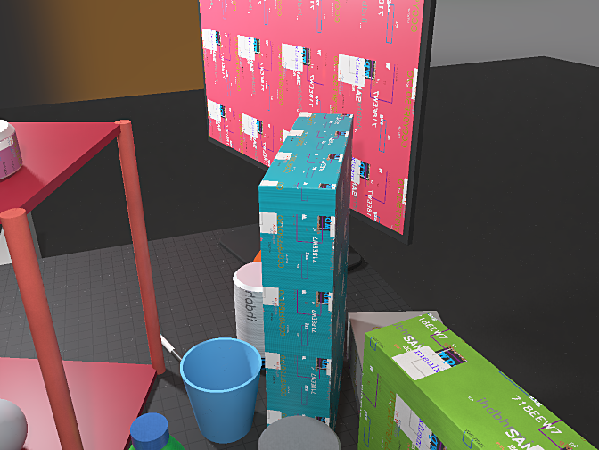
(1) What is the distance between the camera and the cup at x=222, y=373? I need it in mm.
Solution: 618 millimetres.
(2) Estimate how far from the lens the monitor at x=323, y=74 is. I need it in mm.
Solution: 741 millimetres.
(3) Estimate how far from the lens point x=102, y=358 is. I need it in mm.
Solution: 699 millimetres.
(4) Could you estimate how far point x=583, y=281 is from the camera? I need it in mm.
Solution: 2003 millimetres.
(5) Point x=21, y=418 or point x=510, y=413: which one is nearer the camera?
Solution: Point x=510, y=413.
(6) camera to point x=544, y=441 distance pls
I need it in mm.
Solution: 332 millimetres.
